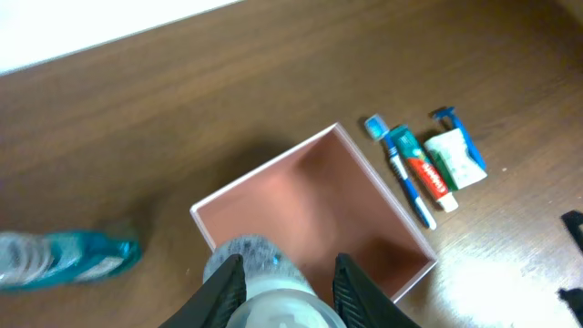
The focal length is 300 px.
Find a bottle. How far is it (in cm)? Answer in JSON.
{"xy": [71, 256], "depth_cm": 22.8}
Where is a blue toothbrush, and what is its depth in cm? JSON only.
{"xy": [375, 126], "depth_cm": 46.0}
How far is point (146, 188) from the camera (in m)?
0.385
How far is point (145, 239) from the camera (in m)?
0.364
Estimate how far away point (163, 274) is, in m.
0.354
